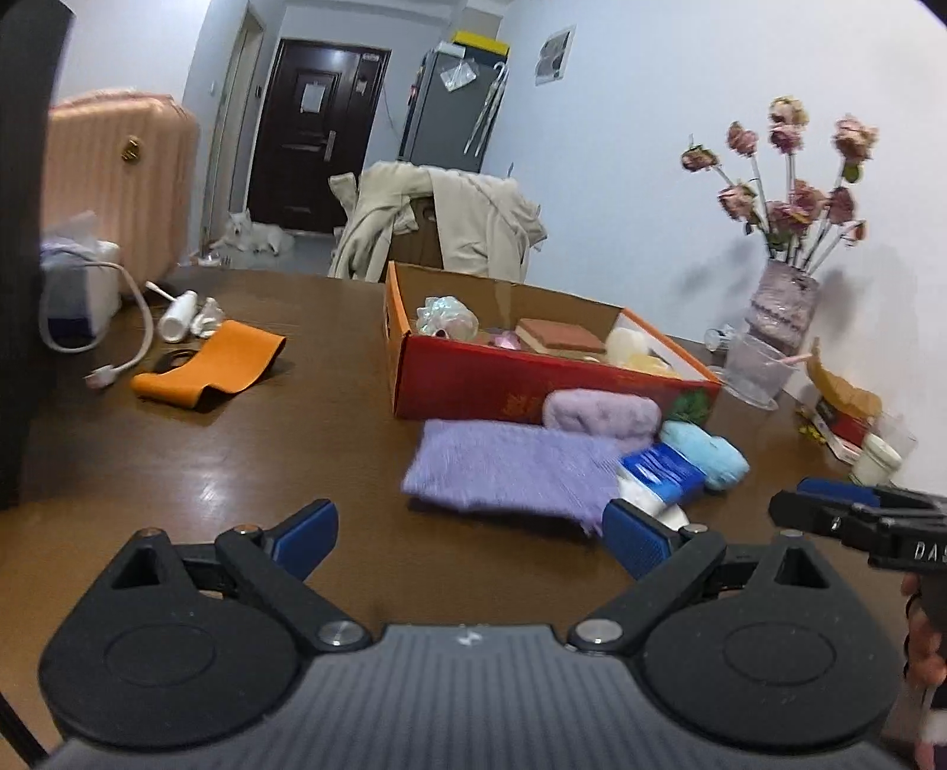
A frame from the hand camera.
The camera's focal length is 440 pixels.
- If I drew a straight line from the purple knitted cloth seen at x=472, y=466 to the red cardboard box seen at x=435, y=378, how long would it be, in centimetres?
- About 8.3 cm apart.
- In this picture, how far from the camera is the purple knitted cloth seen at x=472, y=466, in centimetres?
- It's about 26.4 cm away.
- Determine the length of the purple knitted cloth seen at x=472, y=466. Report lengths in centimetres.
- 13.1 cm end to end.
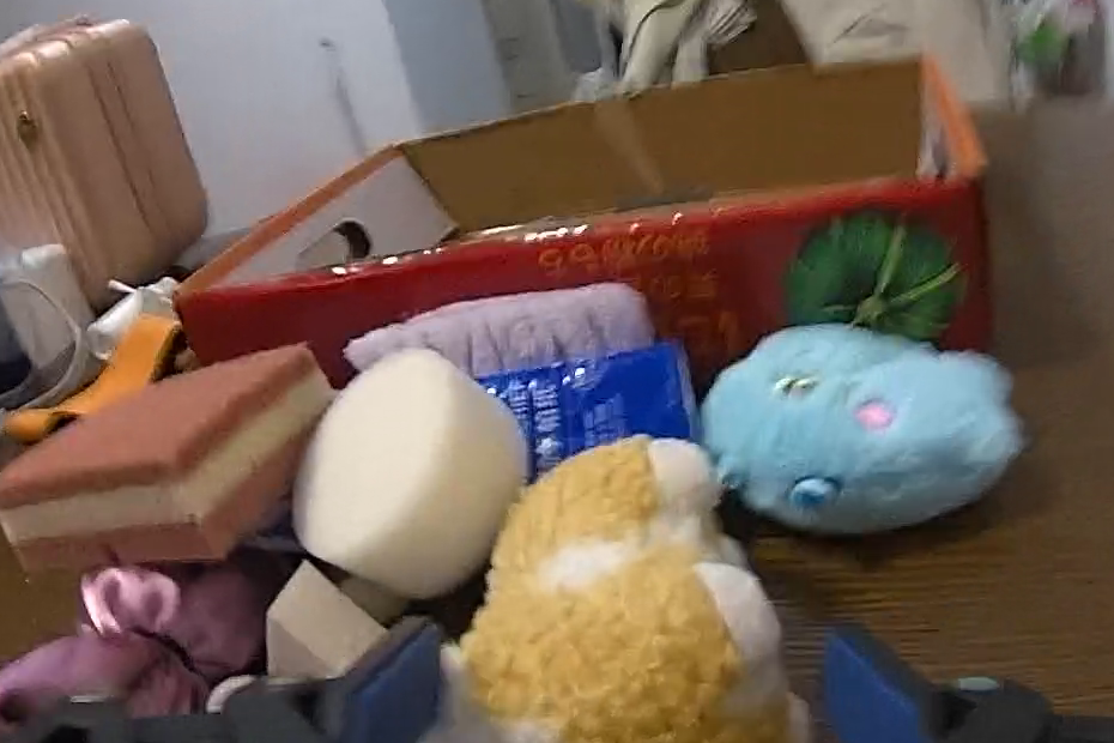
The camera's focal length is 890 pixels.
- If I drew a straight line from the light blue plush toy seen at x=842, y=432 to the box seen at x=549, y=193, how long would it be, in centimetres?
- About 35.6 cm apart.
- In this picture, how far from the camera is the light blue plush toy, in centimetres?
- It's about 22.3 cm away.
